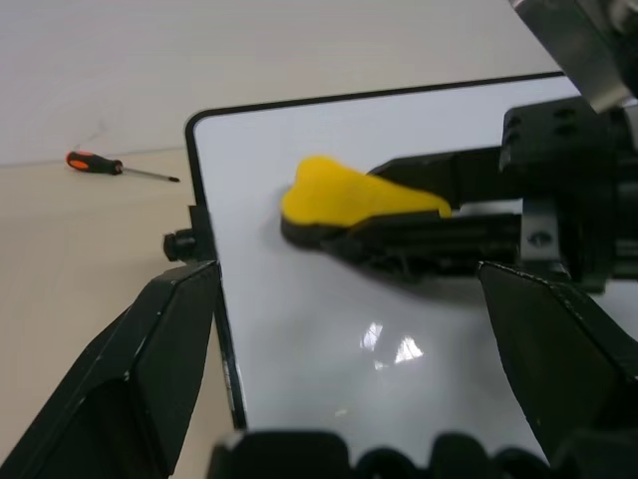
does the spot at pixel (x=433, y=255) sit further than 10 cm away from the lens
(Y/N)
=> Y
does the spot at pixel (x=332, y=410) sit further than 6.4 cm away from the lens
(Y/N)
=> Y
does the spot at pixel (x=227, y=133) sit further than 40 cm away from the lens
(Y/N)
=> N
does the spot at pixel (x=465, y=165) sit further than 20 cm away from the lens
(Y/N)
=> N
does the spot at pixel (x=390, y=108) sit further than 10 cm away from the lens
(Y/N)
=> Y
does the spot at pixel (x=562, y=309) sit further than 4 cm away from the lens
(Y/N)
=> Y
